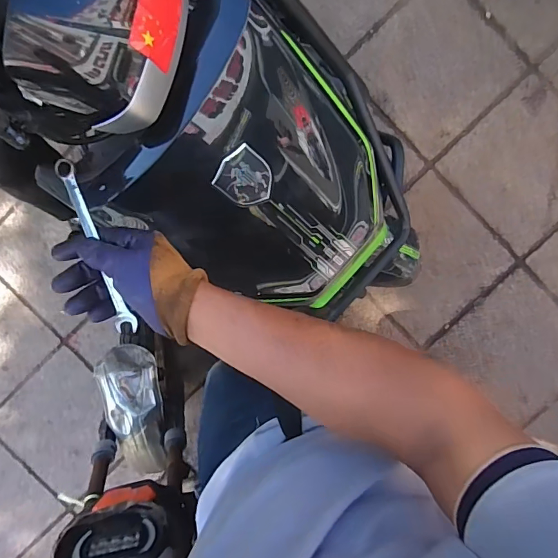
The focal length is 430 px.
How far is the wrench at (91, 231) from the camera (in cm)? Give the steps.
Edge pixels: (59, 159), (130, 331)
Actual size across the line of sight ≈ 18.6 cm
Size in the image = √((130 − 59)² + (331 − 159)²) = 186 px
Depth = focal length × actual size ÷ size in the image = 430 × 18.6 ÷ 186 = 43.0 cm
